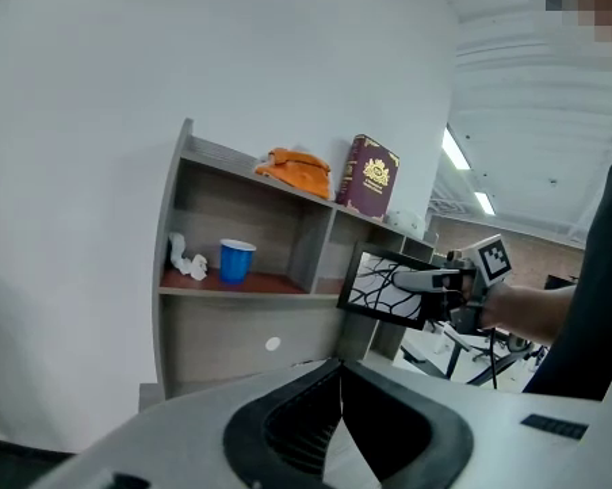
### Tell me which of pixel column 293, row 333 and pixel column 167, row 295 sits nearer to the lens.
pixel column 167, row 295

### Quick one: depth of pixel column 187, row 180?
40.0 cm

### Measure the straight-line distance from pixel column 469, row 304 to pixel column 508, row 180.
409.1 cm

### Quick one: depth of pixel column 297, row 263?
52.6 cm

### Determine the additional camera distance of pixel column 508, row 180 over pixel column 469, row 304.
221.1 cm

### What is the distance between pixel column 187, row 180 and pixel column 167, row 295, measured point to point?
25.2 cm

